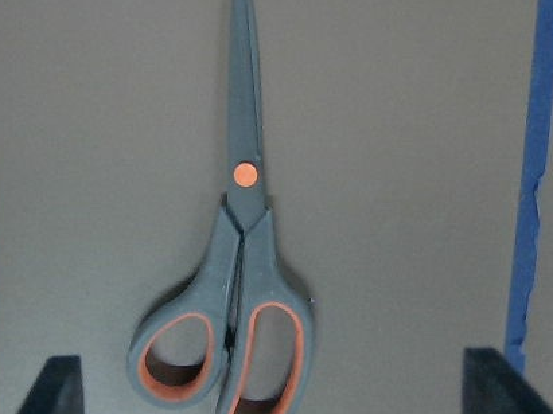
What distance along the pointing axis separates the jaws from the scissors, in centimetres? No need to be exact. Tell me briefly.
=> Still 11 cm.
